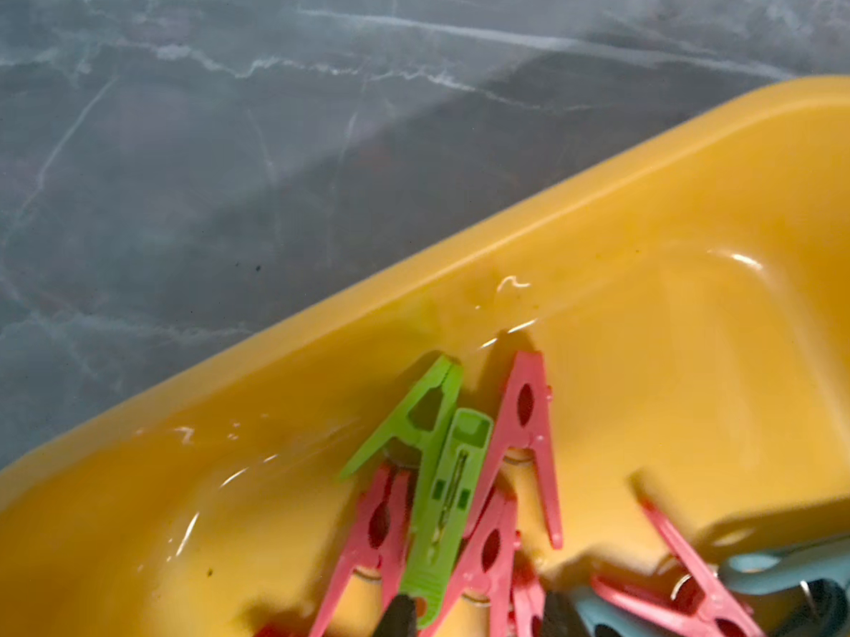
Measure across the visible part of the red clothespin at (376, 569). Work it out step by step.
Physical size: about 1.9 cm
Endpoints: (340, 555), (399, 578)
Size in pixels = sqrt((399 - 340)^2 + (578 - 555)^2) = 63 px
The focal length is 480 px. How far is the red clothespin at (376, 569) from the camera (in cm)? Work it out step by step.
Depth = focal length * physical size / size in pixels = 480 * 1.9 / 63 = 14.5 cm
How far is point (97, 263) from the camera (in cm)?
15.8
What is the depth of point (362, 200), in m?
0.160
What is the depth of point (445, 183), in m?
0.161
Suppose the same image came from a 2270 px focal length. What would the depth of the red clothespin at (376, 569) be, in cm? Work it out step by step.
Depth = focal length * physical size / size in pixels = 2270 * 1.9 / 63 = 68.5 cm
